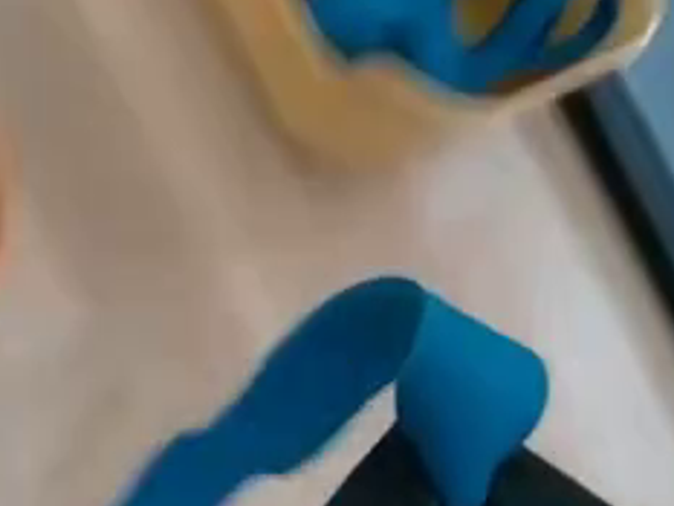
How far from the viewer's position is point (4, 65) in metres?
0.299

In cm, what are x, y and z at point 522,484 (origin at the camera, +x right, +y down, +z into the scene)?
(1.7, 2.2, 8.6)

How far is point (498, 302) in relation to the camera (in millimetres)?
373

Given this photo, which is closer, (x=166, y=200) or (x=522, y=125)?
(x=166, y=200)

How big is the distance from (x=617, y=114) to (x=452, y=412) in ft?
1.166

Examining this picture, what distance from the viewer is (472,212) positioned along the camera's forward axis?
382 millimetres

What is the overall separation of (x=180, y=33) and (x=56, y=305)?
0.111 metres

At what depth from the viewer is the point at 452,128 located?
0.990ft

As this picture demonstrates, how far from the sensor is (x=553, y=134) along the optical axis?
42.0 centimetres

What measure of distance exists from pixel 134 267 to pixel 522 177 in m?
0.179

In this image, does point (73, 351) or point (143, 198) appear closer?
point (73, 351)

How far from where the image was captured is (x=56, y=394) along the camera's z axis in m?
0.273

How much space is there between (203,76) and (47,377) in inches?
4.81

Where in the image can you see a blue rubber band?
(475, 397)

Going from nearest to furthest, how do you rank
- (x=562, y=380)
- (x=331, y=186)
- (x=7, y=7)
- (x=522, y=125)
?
(x=7, y=7) → (x=331, y=186) → (x=562, y=380) → (x=522, y=125)

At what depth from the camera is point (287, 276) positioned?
327 millimetres

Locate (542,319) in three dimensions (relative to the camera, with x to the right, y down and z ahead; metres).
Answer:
(0.084, 0.027, 0.383)

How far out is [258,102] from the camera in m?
0.344
